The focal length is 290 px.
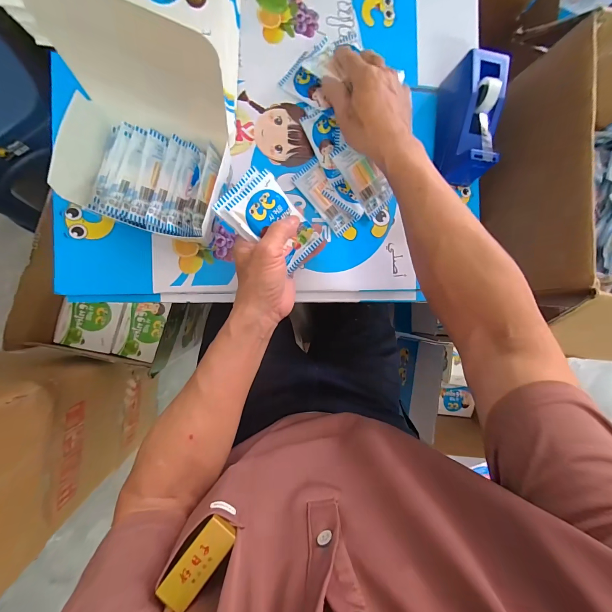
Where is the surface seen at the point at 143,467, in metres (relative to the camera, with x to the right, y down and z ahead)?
(-0.157, 0.156, 0.276)

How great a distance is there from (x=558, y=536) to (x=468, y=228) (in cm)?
23.5

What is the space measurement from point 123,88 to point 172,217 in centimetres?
12.1

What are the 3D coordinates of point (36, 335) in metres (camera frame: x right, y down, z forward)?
(-0.487, 0.053, 0.517)

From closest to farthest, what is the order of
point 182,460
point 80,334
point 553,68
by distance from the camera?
point 182,460 → point 553,68 → point 80,334

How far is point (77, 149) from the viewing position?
0.291m

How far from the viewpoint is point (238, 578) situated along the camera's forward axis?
0.175 m

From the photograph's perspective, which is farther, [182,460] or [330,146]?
[330,146]

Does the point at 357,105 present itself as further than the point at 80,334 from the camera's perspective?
No

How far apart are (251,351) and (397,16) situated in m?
0.530

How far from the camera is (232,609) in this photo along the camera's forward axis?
0.161m

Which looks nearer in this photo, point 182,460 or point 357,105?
point 182,460

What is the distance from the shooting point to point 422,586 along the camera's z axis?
16.9 centimetres

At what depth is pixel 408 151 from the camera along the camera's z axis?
0.302m

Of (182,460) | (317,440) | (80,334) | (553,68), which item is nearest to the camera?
(182,460)

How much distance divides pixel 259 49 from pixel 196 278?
325mm

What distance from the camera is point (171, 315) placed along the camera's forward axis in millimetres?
533

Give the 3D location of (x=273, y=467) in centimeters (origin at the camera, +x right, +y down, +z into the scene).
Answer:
(-3.2, 15.9, 28.1)

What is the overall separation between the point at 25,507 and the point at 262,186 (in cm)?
51.1

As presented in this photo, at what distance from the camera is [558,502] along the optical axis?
0.584 feet

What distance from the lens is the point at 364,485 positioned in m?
0.252

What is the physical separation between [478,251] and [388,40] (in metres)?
0.377

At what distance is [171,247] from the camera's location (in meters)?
0.369
